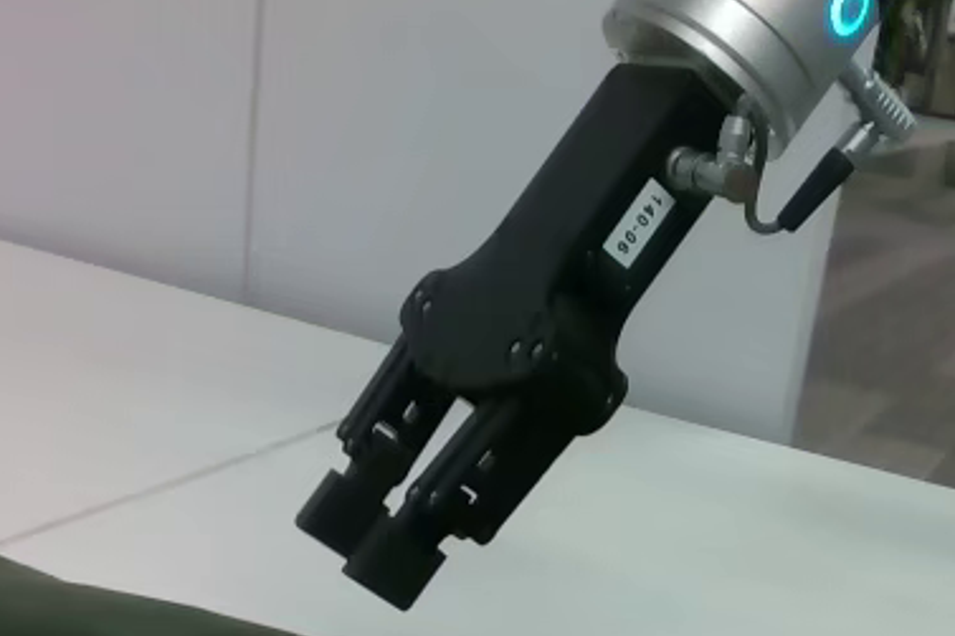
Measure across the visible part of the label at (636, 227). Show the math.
Physical size ≈ 2.4 cm
Edges: (616, 257), (664, 189)
Size in pixels = sqrt((664 - 616)^2 + (257 - 189)^2) = 83 px
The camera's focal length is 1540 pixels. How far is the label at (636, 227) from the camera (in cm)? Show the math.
Depth = focal length * physical size / size in pixels = 1540 * 2.4 / 83 = 44.5 cm
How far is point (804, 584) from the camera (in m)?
0.709
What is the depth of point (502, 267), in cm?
43.9
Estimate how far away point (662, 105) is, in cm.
43.0
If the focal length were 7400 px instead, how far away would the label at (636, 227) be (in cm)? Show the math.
Depth = focal length * physical size / size in pixels = 7400 * 2.4 / 83 = 214.0 cm
